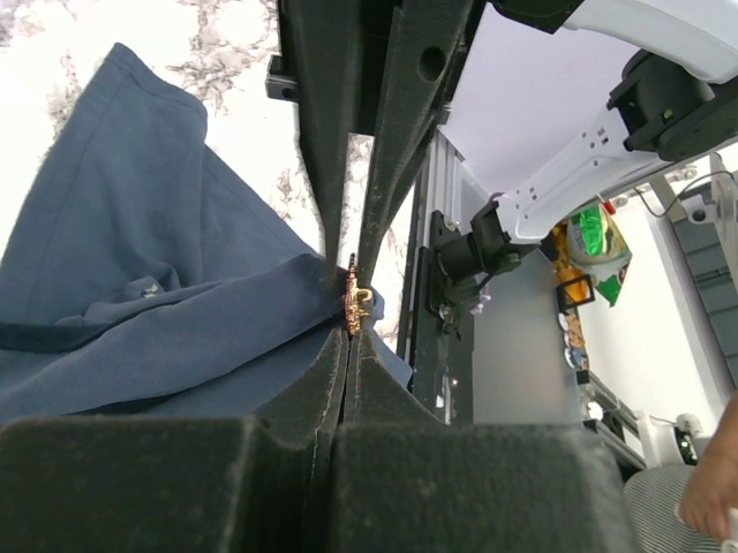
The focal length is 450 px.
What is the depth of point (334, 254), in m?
0.156
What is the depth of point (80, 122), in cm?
34.8
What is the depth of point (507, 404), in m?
0.694
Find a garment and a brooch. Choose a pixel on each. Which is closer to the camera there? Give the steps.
Garment: at (138, 230), depth ≈ 34.4 cm
Brooch: at (356, 309), depth ≈ 15.4 cm
Compare the depths: 15.4 < 34.4
Answer: brooch
